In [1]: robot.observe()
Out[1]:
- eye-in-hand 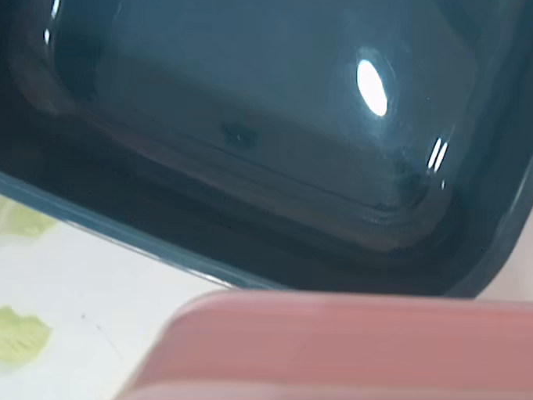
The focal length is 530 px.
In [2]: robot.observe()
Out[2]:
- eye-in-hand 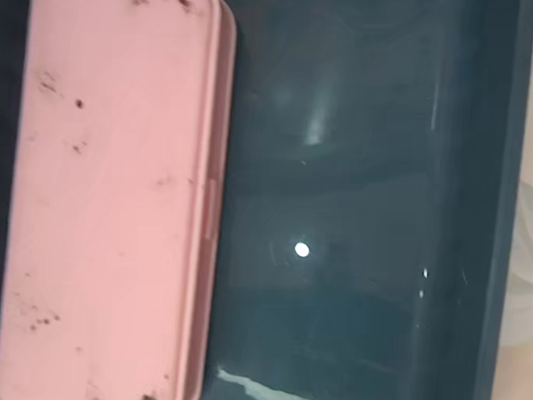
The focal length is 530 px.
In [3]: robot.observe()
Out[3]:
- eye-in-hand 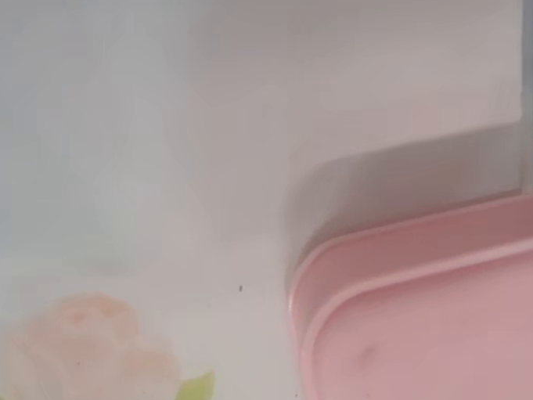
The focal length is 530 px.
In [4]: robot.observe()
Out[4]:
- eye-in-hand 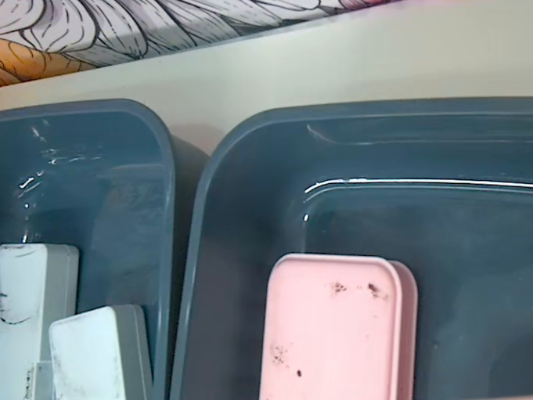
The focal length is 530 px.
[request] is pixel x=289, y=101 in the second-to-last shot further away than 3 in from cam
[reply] yep
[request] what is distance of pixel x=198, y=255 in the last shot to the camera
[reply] 12.5 in
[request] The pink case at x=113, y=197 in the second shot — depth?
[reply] 10.5 in
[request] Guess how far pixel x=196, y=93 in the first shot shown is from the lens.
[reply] 10.7 in
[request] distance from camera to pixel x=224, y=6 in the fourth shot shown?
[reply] 16.0 in
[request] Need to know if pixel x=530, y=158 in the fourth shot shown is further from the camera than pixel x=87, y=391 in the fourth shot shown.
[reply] nope
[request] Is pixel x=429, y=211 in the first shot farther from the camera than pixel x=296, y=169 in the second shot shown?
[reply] nope
